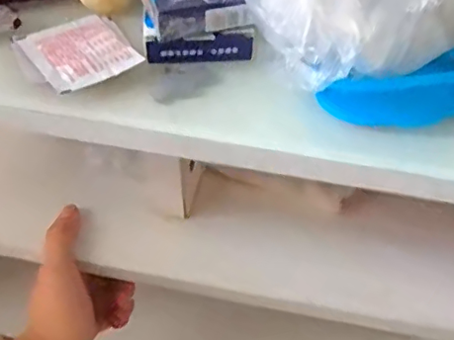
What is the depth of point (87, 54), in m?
0.309
